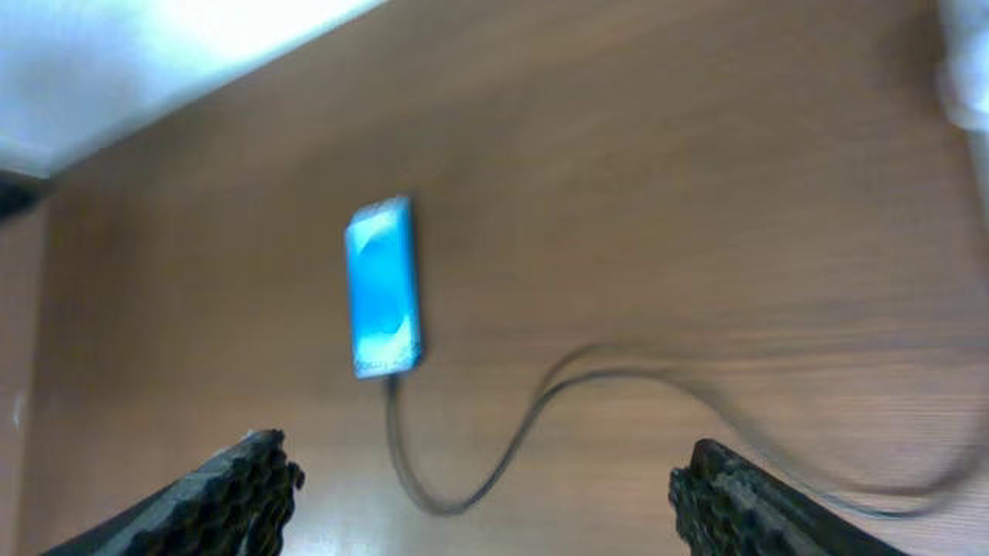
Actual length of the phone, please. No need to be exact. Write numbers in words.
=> seventeen centimetres
